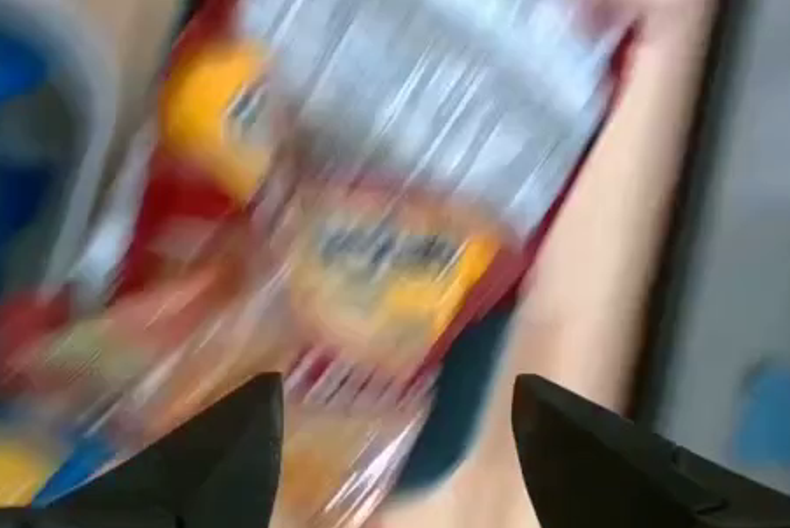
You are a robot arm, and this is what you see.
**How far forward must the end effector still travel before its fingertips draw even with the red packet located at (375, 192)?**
0.050 meters

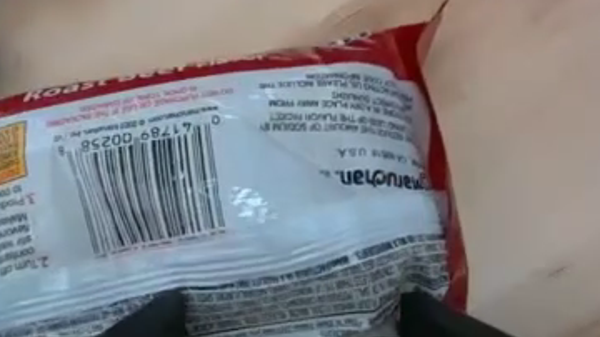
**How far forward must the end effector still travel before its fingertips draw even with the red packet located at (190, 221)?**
0.005 meters

